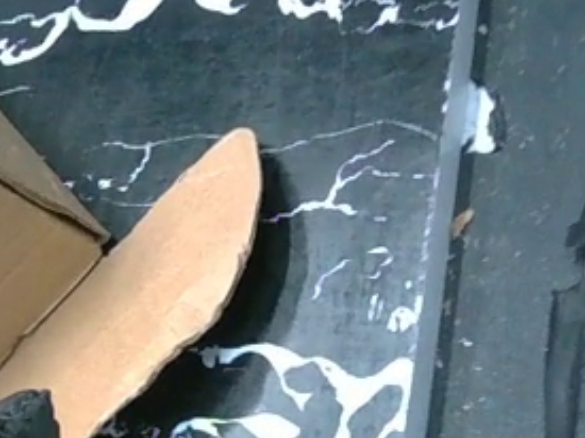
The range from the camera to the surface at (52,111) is 30.4 cm.
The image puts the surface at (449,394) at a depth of 22.8 cm.
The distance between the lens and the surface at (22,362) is 25.9 cm.
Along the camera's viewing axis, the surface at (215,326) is 24.7 cm out.
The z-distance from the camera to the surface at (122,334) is 24.1 cm.
